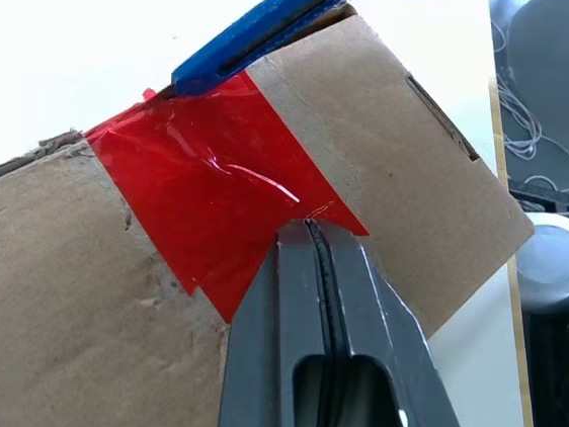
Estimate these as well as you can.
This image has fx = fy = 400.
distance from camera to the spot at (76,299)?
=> 3.8 inches from the camera.
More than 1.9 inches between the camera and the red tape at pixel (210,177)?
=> yep
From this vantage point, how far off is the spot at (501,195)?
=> The spot at (501,195) sits about 5.1 inches away.
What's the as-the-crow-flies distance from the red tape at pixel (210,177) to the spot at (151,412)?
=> I get 2.4 inches.
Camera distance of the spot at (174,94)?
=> The camera is 4.6 inches from the spot at (174,94).
